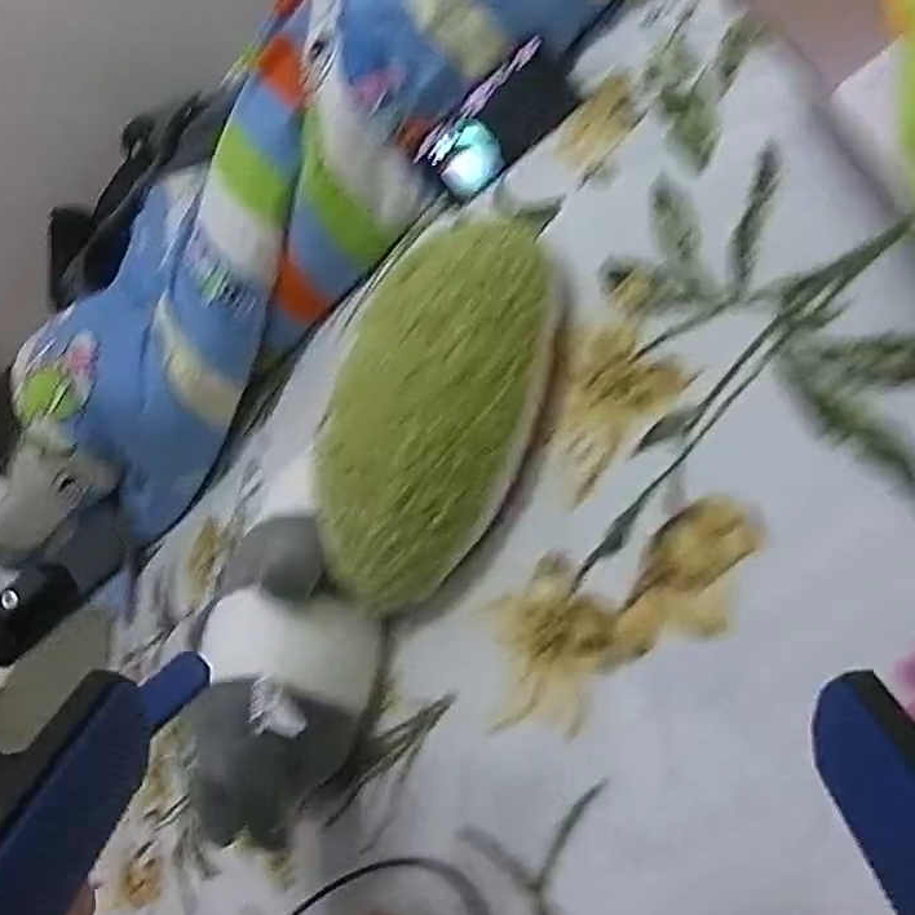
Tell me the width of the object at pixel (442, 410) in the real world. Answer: 11.2 centimetres
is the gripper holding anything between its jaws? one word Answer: Nothing
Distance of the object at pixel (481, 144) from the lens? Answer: 64.4 centimetres
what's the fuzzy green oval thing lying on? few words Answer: a white floral sheet
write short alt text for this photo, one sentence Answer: A fuzzy green oval object and a gray and white plush lie on a floral sheet between blue gripper jaws.
